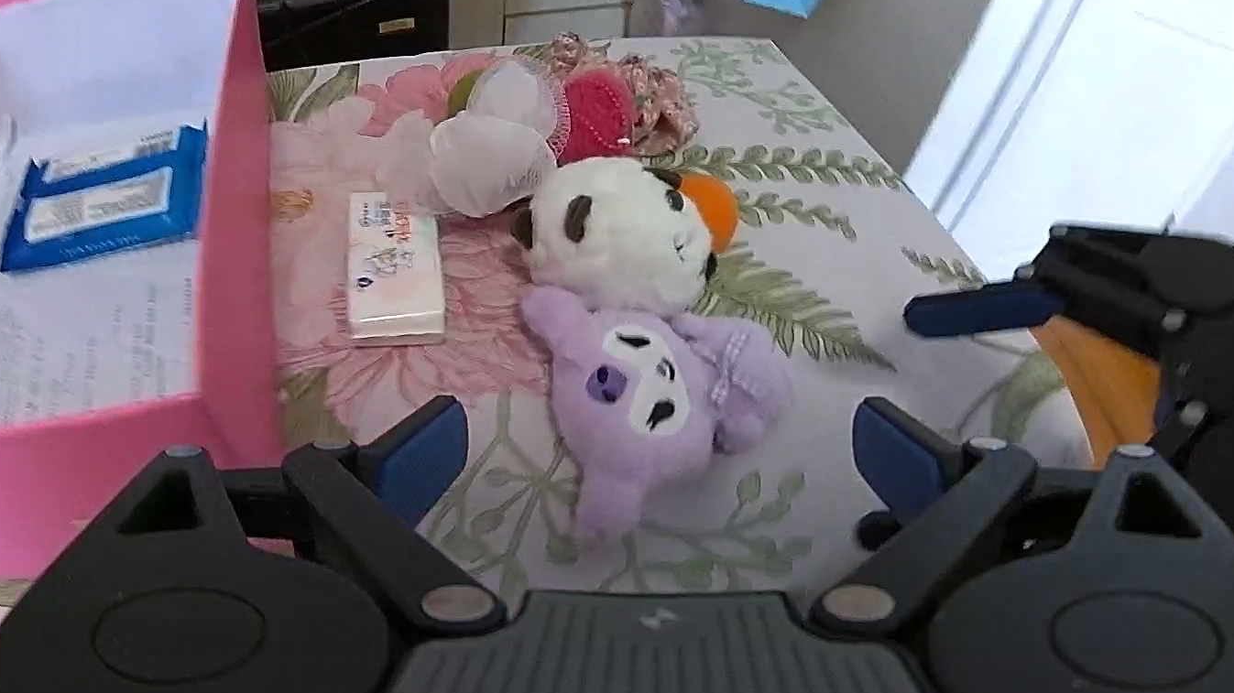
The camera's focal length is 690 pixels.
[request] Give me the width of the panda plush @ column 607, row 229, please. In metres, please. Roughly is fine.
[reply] For the panda plush @ column 607, row 229, the width is 0.09 metres.
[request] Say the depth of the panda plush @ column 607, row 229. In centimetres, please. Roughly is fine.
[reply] The camera is separated from the panda plush @ column 607, row 229 by 27 centimetres.
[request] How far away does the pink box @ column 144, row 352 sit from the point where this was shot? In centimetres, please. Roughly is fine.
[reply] The distance between the lens and the pink box @ column 144, row 352 is 24 centimetres.
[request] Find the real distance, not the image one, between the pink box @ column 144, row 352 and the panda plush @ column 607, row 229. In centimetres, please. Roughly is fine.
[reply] From the pink box @ column 144, row 352 to the panda plush @ column 607, row 229 it is 22 centimetres.
